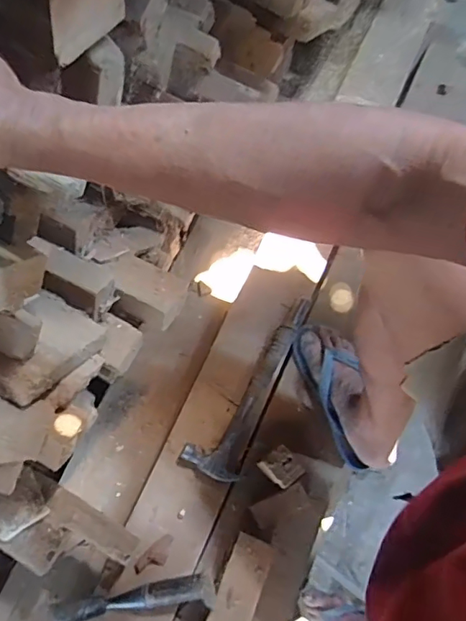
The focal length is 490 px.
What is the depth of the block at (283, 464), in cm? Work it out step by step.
Edge pixels: (269, 452), (296, 481)
True span across the line of sight ≈ 6.3 cm
Apparent span = √((296 - 269)² + (481 - 452)²) = 40 px
Depth = focal length × true span / apparent span = 490 × 6.3 / 40 = 77.2 cm
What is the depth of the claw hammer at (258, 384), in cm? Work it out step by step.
Edge pixels: (300, 298), (213, 480)
True span across the line of sight ≈ 33.5 cm
Apparent span = √((300 - 213)² + (480 - 298)²) = 202 px
Depth = focal length × true span / apparent span = 490 × 33.5 / 202 = 81.3 cm
